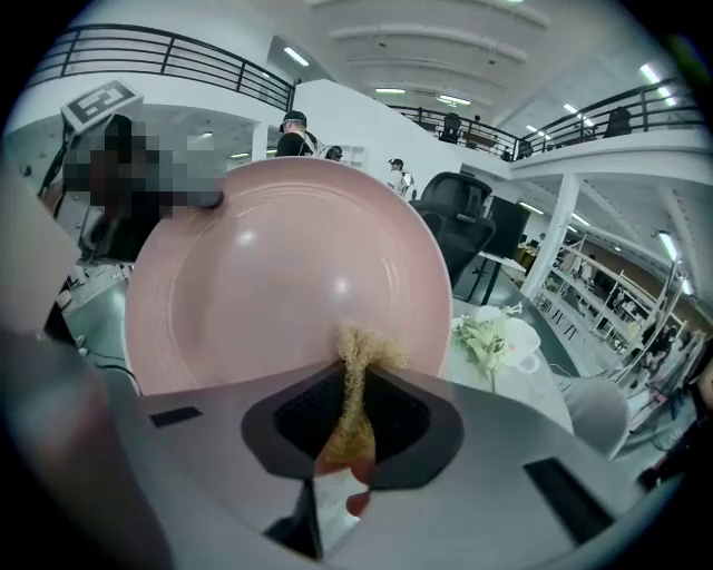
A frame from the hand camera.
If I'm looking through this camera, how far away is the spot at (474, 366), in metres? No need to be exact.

It's roughly 0.30 metres from the lens.

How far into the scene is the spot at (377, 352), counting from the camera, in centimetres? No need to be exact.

10 centimetres from the camera.

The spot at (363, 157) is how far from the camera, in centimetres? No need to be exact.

Close to 291 centimetres.

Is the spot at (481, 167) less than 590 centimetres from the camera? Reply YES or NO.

YES

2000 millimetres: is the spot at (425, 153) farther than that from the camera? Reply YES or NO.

YES

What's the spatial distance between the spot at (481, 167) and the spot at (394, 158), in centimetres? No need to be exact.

My estimate is 270 centimetres.

